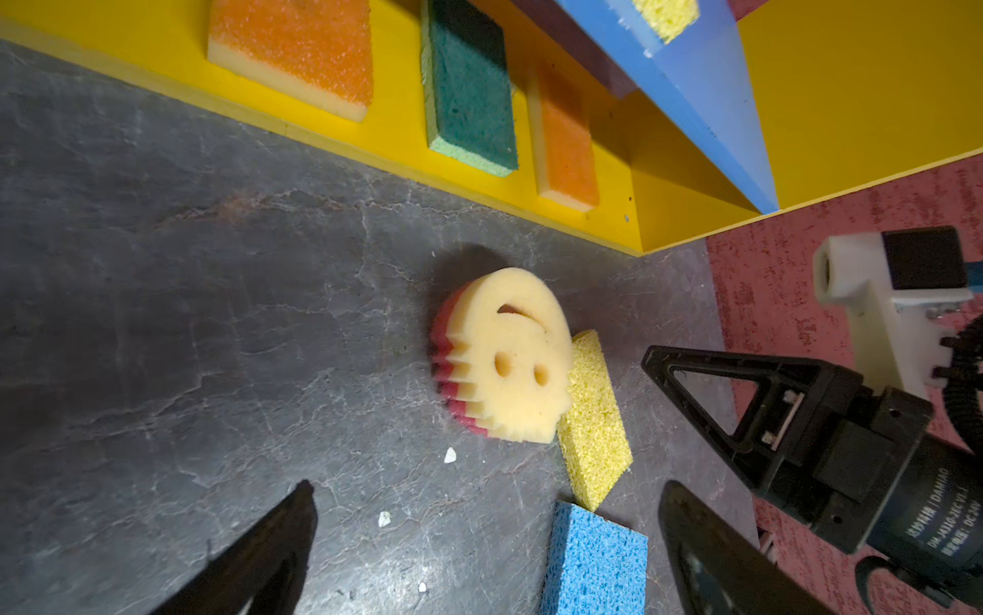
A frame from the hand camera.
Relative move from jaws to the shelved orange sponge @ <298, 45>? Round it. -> 0.09 m left; 0.12 m up; 0.14 m forward.
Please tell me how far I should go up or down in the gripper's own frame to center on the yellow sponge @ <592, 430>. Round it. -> 0.13 m down.
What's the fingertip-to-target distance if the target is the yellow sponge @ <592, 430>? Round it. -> About 0.22 m.
